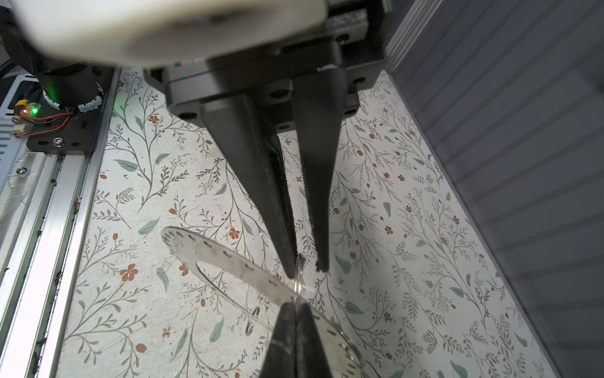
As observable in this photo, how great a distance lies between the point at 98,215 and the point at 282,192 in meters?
0.311

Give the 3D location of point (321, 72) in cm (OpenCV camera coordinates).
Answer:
(0.7, -4.1, 8.8)

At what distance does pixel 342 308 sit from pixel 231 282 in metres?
0.166

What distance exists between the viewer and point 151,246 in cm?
30.9

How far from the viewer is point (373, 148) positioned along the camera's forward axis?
56.4cm

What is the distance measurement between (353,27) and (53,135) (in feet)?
1.425

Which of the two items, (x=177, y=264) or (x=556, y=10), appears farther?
(x=556, y=10)

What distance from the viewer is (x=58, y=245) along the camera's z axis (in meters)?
0.276

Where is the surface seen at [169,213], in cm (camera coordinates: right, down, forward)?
(-18.9, 3.2, 33.5)

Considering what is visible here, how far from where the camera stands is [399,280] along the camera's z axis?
416 mm

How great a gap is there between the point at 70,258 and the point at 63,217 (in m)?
0.053

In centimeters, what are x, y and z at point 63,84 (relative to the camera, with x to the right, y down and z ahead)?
(-32.9, -13.5, 31.5)

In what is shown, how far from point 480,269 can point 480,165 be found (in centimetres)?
22.9

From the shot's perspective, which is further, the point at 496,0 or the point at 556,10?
the point at 496,0

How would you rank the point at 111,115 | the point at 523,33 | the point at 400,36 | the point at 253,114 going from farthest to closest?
1. the point at 400,36
2. the point at 523,33
3. the point at 111,115
4. the point at 253,114

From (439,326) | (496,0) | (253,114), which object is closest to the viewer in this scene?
(253,114)

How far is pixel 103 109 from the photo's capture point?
0.374 m

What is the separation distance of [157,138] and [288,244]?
375 mm

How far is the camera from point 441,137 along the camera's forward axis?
66.3cm

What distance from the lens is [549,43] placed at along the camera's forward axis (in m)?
0.457

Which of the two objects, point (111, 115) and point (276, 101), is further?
point (111, 115)

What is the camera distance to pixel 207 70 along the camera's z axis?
0.299 feet

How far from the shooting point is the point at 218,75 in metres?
0.091
